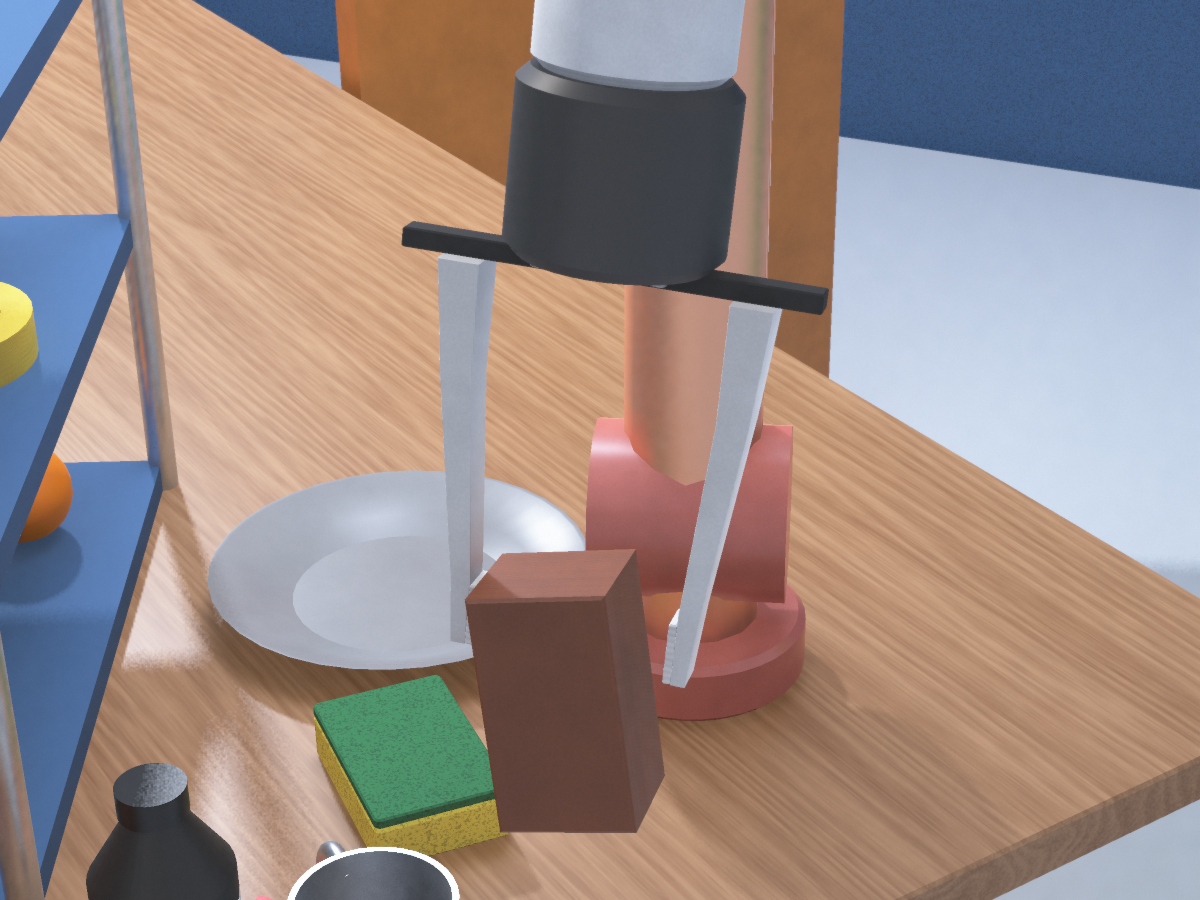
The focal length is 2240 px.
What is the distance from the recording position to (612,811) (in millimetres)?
665

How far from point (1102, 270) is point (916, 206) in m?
0.369

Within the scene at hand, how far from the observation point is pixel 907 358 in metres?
3.205

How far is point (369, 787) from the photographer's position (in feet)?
3.629

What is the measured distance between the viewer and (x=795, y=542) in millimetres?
1369

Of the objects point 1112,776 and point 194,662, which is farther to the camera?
point 194,662

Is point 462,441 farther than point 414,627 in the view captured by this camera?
No

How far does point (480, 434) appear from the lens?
2.171 ft

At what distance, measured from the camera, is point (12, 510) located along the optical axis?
103.8cm

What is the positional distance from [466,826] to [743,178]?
349mm

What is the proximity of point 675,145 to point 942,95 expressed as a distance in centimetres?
337.7

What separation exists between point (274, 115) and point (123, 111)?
0.742 meters

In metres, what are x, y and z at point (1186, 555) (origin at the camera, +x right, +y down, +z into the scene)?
(0.712, 0.128, 2.720)

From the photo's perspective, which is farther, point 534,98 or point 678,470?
point 678,470

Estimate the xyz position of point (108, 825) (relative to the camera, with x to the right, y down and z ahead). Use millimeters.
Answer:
(-248, 190, 1132)

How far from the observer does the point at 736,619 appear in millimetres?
1212

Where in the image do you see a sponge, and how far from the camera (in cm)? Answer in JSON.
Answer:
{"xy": [409, 767], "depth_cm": 112.0}

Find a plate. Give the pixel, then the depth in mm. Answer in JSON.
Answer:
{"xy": [367, 567], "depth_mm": 1341}

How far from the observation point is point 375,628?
128.2 cm
